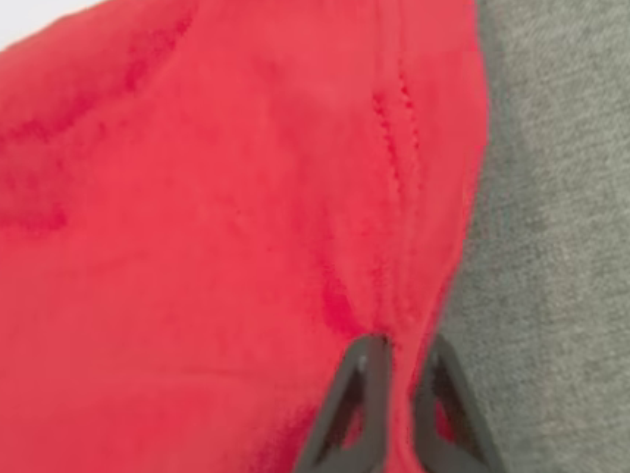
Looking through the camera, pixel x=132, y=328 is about 13.6 cm away.
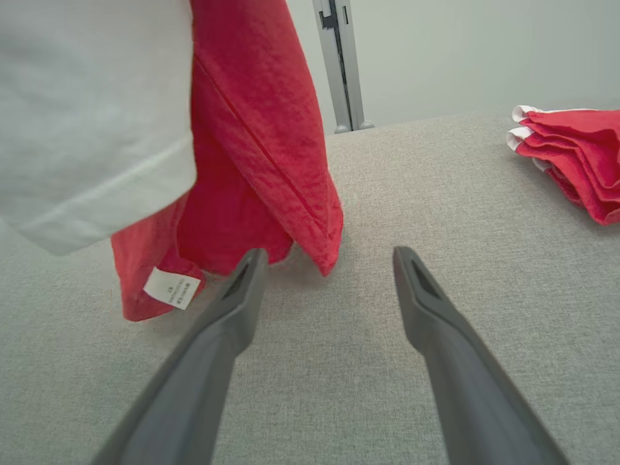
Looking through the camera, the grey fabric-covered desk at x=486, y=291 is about 22.7 cm away.
